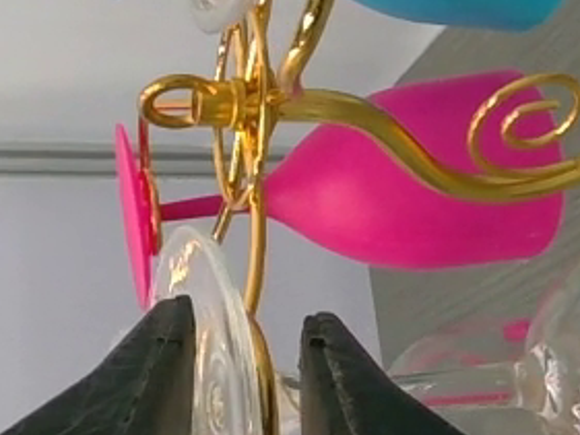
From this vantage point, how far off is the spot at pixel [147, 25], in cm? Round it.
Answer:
The depth is 76 centimeters.
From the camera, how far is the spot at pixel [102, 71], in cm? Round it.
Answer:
Roughly 83 centimeters.
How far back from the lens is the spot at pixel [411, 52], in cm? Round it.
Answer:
The camera is 85 centimeters from the spot at pixel [411, 52].
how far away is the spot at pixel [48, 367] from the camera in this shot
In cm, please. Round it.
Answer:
It's about 89 centimeters away.
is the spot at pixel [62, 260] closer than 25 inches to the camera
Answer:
No
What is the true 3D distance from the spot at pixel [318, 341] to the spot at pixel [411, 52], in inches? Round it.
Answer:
Somewhere around 30 inches.
